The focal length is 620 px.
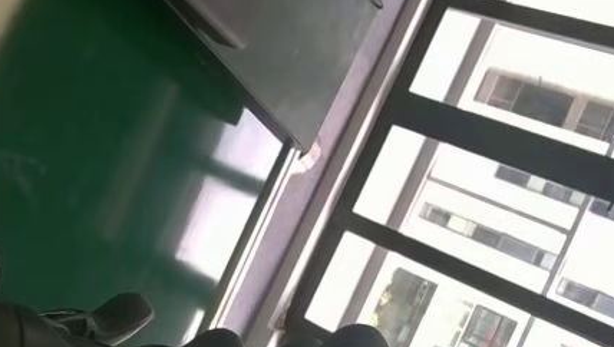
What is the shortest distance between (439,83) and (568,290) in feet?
3.785

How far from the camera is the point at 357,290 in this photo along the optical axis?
10.261ft

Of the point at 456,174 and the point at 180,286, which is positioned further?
the point at 456,174

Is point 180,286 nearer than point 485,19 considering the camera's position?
Yes

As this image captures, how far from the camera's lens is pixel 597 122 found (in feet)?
9.986

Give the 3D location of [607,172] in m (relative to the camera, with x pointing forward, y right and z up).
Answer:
(2.947, 1.316, 0.001)

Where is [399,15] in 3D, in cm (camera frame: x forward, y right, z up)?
(300.7, 42.1, 74.4)

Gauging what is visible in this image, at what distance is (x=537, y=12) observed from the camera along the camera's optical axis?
3223 millimetres

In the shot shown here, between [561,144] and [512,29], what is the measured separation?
2.120ft

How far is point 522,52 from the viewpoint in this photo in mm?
3226

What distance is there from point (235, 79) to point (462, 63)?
114.39 inches

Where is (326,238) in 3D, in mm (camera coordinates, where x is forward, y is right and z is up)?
(3074, 84, -321)

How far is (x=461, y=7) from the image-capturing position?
3.284 meters

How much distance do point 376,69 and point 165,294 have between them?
2465 mm

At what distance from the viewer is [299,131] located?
2.352 ft

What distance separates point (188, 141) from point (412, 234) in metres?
2.660

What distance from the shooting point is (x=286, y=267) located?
9.268 feet

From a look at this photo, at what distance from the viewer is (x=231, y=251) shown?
0.736 metres

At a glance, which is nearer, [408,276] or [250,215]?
[250,215]

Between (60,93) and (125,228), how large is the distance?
16.3 centimetres

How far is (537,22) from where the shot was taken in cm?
319.8
